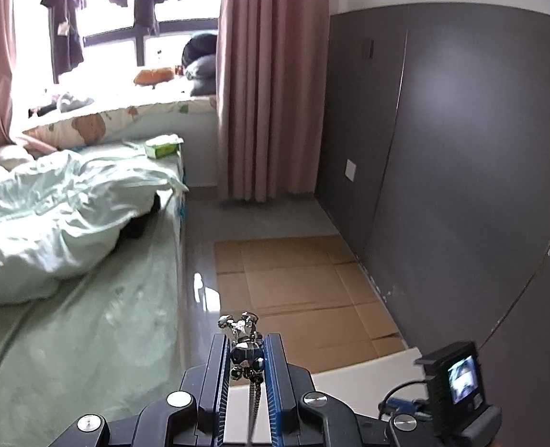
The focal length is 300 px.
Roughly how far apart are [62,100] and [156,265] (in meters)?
1.73

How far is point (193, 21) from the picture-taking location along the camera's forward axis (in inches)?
76.35

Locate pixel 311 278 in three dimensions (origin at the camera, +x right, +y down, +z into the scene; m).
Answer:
(0.162, 0.237, 1.276)

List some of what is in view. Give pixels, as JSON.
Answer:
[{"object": "necklace", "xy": [245, 340]}]

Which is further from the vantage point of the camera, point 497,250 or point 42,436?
point 497,250

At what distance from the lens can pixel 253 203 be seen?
5.901 feet

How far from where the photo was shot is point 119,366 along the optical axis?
396 mm

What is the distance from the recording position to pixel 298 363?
90.4cm

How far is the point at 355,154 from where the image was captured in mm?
1359

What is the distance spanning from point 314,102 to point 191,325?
1.29 m

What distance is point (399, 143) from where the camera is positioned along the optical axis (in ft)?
3.36

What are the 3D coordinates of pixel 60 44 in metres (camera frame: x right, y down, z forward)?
(-1.319, -1.255, 1.278)

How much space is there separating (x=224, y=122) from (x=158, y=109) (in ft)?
1.25

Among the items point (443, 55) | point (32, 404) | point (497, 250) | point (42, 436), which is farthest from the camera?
point (443, 55)

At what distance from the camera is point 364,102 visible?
4.005ft

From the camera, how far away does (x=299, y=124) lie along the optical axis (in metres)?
1.56

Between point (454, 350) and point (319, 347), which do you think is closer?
point (454, 350)

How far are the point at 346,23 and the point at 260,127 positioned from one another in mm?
742
